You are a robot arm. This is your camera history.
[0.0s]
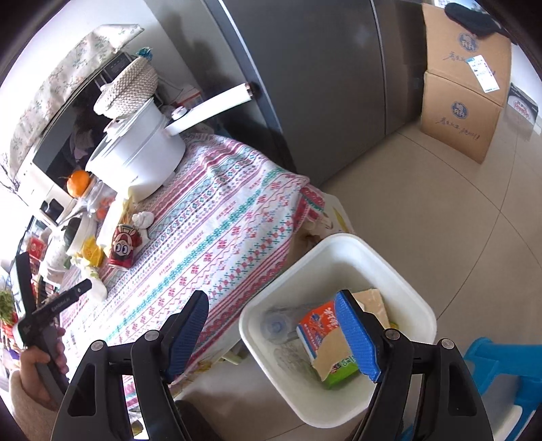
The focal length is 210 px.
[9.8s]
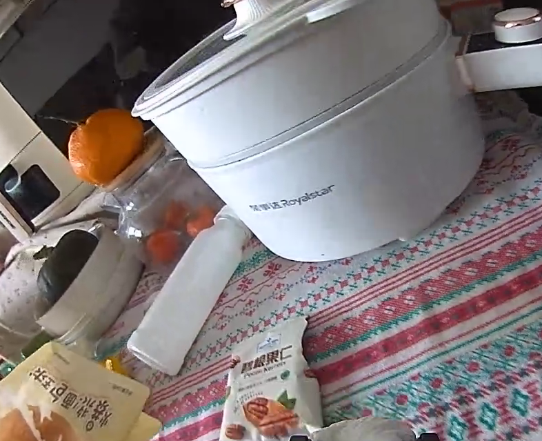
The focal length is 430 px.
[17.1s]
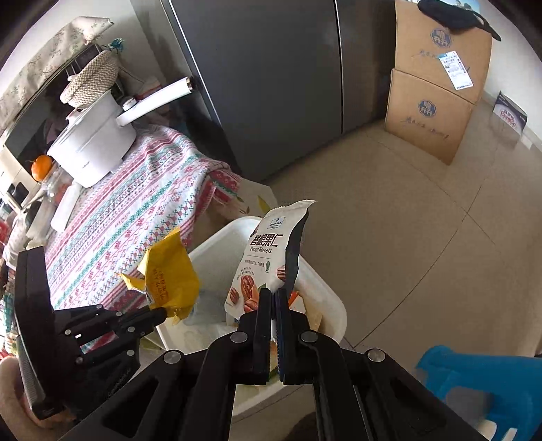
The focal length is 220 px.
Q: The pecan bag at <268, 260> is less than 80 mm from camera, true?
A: no
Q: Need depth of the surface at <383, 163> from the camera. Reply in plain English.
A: The estimated depth of the surface at <383, 163> from the camera is 667 mm.
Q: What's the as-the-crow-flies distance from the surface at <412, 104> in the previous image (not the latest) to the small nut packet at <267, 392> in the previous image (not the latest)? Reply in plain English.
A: The vector from the surface at <412, 104> in the previous image (not the latest) to the small nut packet at <267, 392> in the previous image (not the latest) has a length of 194 mm.
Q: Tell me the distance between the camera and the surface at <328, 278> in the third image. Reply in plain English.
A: Measured from the camera, the surface at <328, 278> in the third image is 497 mm away.
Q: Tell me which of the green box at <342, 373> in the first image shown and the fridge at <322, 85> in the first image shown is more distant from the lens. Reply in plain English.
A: Of the green box at <342, 373> in the first image shown and the fridge at <322, 85> in the first image shown, the more distant from the viewpoint is the fridge.
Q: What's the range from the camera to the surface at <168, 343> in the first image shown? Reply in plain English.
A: The camera is separated from the surface at <168, 343> in the first image shown by 67 mm.
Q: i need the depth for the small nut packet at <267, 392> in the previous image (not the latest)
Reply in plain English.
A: Seen from the camera, the small nut packet at <267, 392> in the previous image (not the latest) lies at a depth of 246 mm.
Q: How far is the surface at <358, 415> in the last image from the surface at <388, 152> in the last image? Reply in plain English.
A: The surface at <358, 415> in the last image and the surface at <388, 152> in the last image are 837 mm apart.
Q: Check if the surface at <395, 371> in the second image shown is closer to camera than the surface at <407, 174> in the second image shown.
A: yes
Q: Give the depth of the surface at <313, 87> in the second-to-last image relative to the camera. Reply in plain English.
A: The photo places the surface at <313, 87> in the second-to-last image at a depth of 218 mm.
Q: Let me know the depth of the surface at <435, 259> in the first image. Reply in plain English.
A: The surface at <435, 259> in the first image appears at a camera distance of 443 mm.
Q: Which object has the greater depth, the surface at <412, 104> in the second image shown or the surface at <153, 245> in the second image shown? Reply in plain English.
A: Of the two, the surface at <412, 104> in the second image shown and the surface at <153, 245> in the second image shown, the farther is the surface at <153, 245> in the second image shown.
